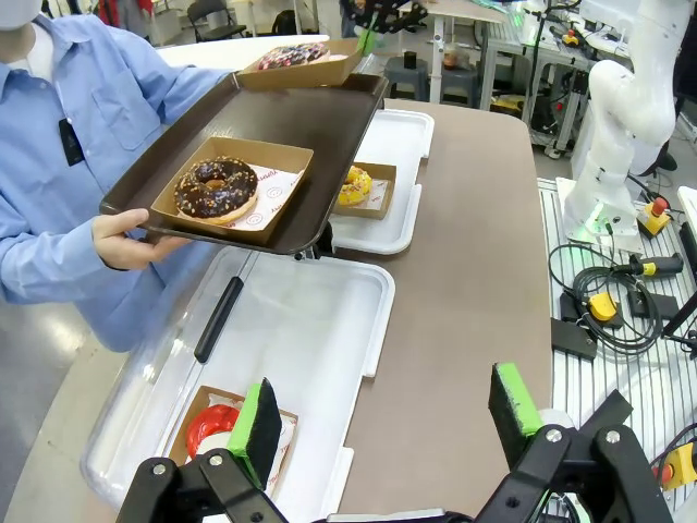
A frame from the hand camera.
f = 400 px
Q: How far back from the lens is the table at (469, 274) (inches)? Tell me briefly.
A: The table at (469, 274) appears at a camera distance of 24.6 in.
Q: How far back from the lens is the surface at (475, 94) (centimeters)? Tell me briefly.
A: The distance between the lens and the surface at (475, 94) is 208.7 cm.
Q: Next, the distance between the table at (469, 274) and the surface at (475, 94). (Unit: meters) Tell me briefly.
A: The distance of the table at (469, 274) from the surface at (475, 94) is about 1.869 m.
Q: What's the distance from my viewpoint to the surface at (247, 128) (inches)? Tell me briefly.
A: Along the camera's viewing axis, the surface at (247, 128) is 21.5 in out.
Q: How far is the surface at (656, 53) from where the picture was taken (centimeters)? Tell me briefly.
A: Relative to the camera, the surface at (656, 53) sits at a depth of 45.4 cm.
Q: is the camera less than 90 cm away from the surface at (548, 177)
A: no
